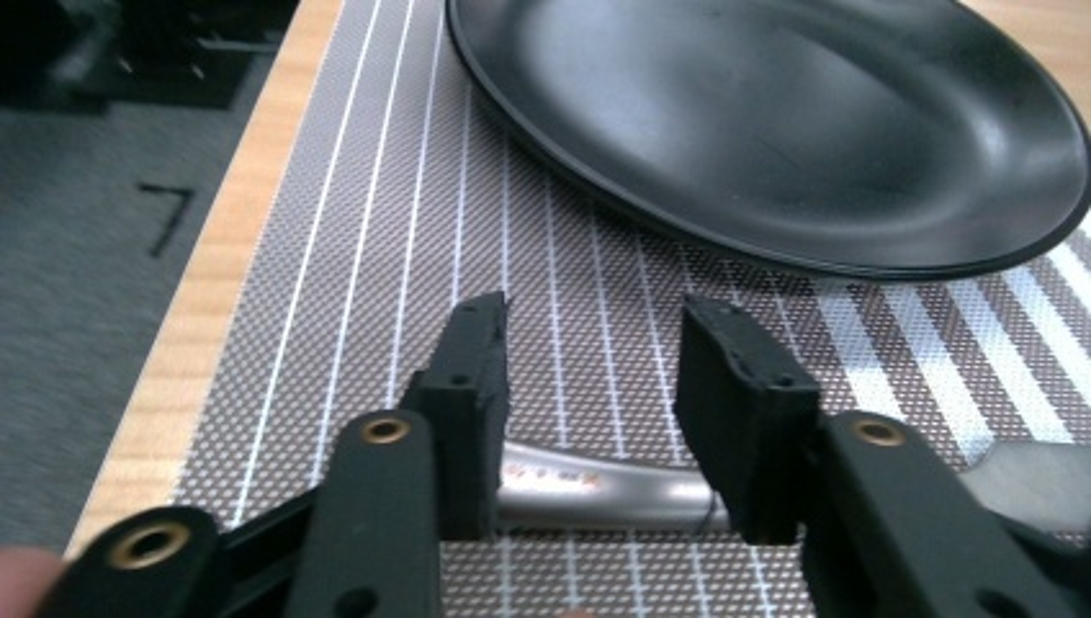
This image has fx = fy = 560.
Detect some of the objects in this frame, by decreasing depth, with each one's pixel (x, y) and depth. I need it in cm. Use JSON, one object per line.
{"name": "black oval plate", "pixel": [883, 140], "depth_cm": 19.6}
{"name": "gray striped placemat", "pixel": [400, 202], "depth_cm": 16.0}

